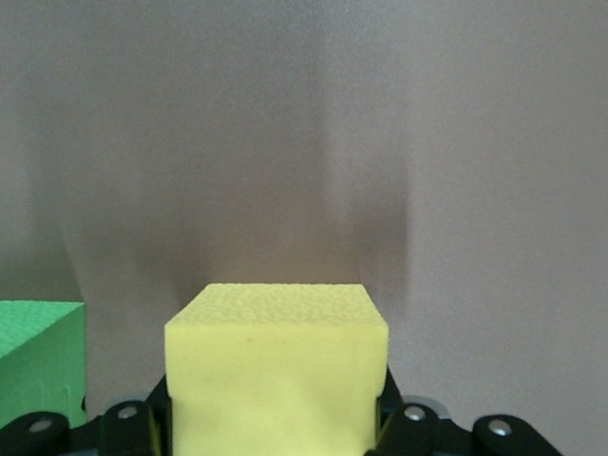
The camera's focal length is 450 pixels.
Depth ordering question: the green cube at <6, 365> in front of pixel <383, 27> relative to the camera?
yep
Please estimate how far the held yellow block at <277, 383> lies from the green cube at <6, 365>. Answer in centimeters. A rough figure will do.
8 cm
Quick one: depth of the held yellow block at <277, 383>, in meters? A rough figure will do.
0.12 m
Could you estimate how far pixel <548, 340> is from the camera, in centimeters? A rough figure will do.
18 cm
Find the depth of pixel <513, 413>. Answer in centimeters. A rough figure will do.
19 cm
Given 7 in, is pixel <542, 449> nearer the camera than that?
yep
